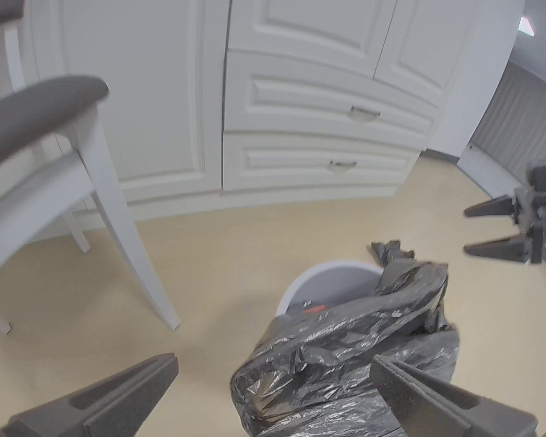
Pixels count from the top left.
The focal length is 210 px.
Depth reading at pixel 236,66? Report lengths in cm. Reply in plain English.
Somewhere near 41.3cm.

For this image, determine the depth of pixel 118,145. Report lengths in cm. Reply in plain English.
43.2cm, roughly.

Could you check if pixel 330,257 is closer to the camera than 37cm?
No.

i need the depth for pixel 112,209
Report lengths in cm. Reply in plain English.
Its depth is about 18.3cm.

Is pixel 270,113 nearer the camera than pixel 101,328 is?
No.

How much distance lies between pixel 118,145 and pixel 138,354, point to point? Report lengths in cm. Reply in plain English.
approx 47.0cm

